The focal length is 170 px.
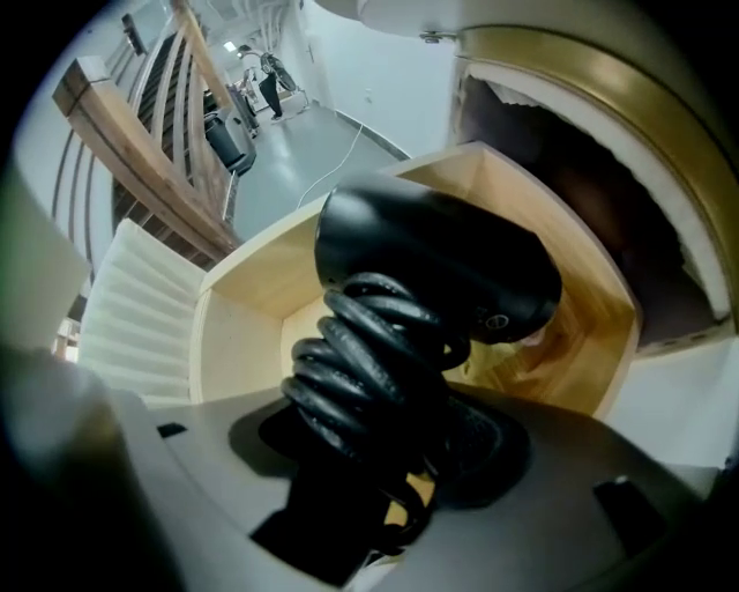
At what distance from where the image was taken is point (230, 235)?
0.750 m

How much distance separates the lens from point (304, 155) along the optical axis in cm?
117.1

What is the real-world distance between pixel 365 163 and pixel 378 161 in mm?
93

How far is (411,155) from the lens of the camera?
3.077 ft

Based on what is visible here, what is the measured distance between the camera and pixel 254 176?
1115mm

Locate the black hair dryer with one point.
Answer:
(445, 273)

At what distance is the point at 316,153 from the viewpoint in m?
1.168

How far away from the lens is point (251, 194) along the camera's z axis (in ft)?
3.372

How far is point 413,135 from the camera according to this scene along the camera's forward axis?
2.700 ft

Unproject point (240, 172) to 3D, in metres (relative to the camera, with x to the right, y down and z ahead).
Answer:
(-1.178, -1.077, 1.113)

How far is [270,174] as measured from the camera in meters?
1.104

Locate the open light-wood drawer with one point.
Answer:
(236, 335)

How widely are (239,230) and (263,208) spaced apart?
0.698 ft

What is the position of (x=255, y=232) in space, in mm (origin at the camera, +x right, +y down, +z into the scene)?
(-717, -376, 896)
